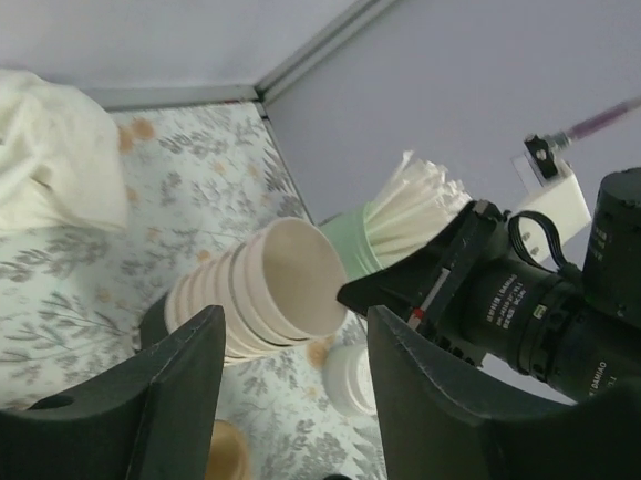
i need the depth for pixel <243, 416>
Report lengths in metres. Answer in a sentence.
From the lens, pixel <243, 416> is about 0.503 m away.
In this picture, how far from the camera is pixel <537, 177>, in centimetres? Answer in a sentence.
The distance from the camera to pixel <537, 177> is 30.3 cm.
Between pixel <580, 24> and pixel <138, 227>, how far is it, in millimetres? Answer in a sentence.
Pixel <138, 227> and pixel <580, 24> are 534 mm apart.
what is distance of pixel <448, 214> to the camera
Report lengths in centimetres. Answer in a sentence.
Pixel <448, 214> appears at a camera distance of 53.0 cm.
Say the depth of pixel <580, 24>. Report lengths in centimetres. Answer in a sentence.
The distance between the lens and pixel <580, 24> is 54.1 cm.
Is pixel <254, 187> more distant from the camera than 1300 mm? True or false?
False.
